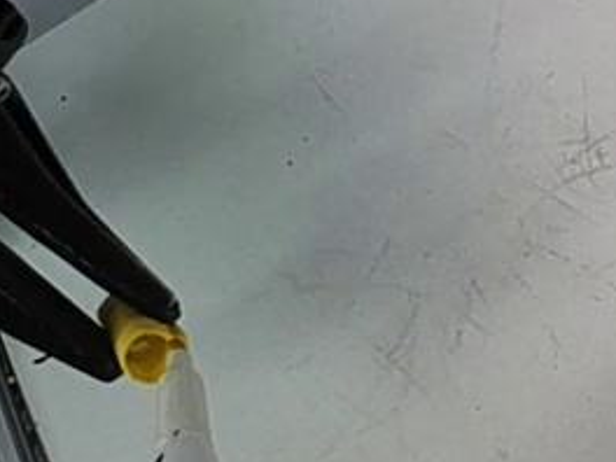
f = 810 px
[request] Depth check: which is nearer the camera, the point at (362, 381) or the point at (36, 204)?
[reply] The point at (36, 204).
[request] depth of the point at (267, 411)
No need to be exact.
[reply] About 16 in.
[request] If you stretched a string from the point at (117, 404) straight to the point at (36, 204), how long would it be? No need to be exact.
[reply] About 12 in.
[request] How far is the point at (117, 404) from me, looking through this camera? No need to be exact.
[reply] About 17 in.
